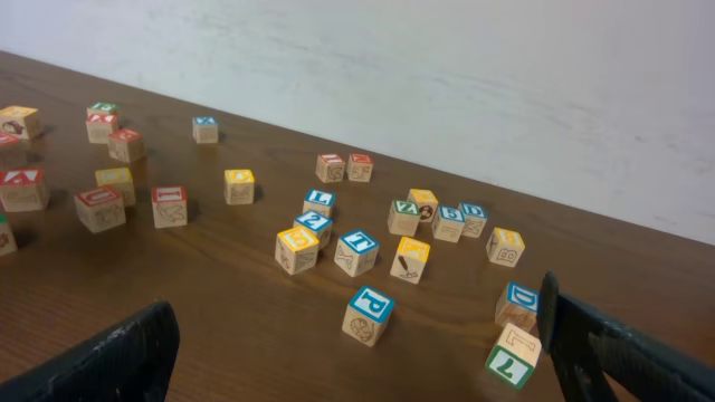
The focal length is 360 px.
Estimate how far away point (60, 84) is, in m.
0.619
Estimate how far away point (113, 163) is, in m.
0.443
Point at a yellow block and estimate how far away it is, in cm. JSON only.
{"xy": [413, 249], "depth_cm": 36.1}
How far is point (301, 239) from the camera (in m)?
0.342
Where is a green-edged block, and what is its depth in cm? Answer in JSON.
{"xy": [505, 364], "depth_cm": 28.5}
